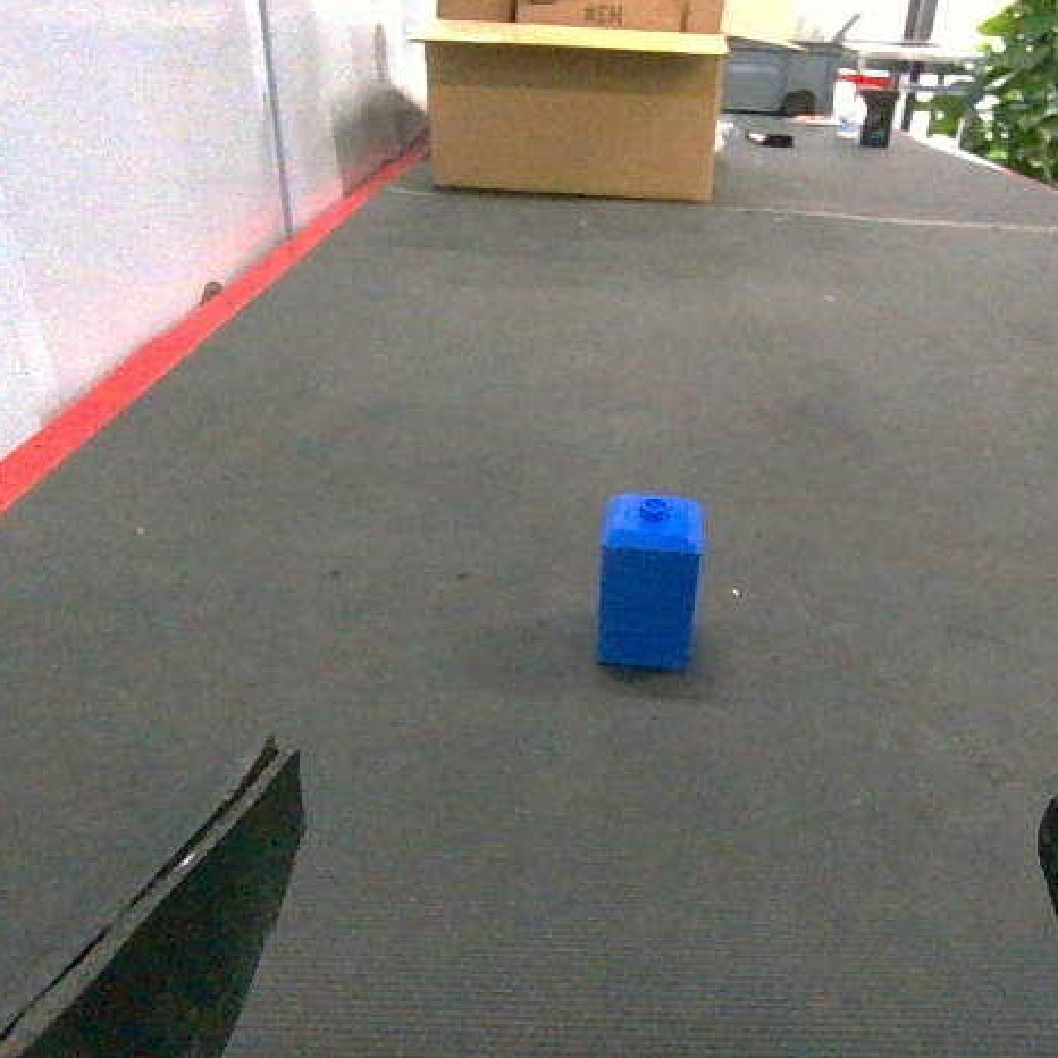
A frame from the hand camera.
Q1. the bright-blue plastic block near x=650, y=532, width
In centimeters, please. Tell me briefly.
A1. The breadth of the bright-blue plastic block near x=650, y=532 is about 4.4 cm.

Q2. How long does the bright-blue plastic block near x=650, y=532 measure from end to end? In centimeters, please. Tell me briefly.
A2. Taking its longest dimension, the bright-blue plastic block near x=650, y=532 measures about 8.3 cm.

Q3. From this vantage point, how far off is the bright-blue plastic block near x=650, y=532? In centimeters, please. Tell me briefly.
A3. From the lens, the bright-blue plastic block near x=650, y=532 is about 42.1 cm away.

